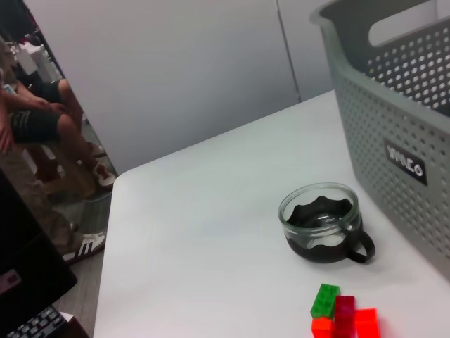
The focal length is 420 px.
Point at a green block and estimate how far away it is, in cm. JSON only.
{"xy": [324, 303], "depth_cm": 35.7}
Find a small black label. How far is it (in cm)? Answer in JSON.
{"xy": [410, 163], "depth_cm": 31.5}
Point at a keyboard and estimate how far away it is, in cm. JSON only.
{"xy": [44, 325], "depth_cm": 71.5}
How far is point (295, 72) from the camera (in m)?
0.827
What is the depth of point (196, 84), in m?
0.836
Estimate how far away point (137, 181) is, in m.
0.690
